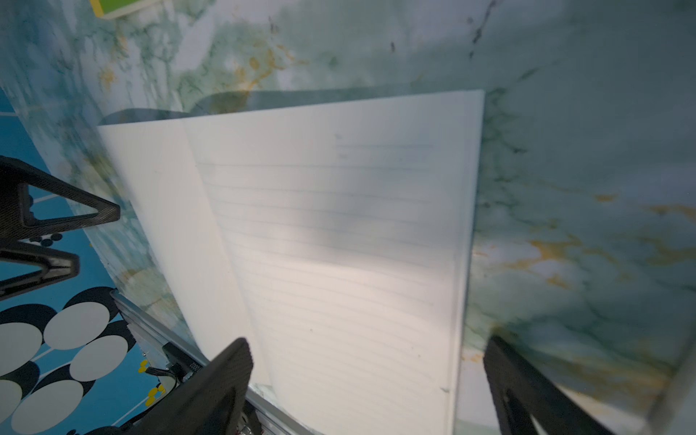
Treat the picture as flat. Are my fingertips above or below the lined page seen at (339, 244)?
below

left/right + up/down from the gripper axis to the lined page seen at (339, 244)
left by 0.9 cm; up by 2.6 cm

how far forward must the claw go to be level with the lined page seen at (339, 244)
3.1 cm

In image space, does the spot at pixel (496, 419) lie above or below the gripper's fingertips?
below

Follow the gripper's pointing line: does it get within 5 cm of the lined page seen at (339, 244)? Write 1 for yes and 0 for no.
1

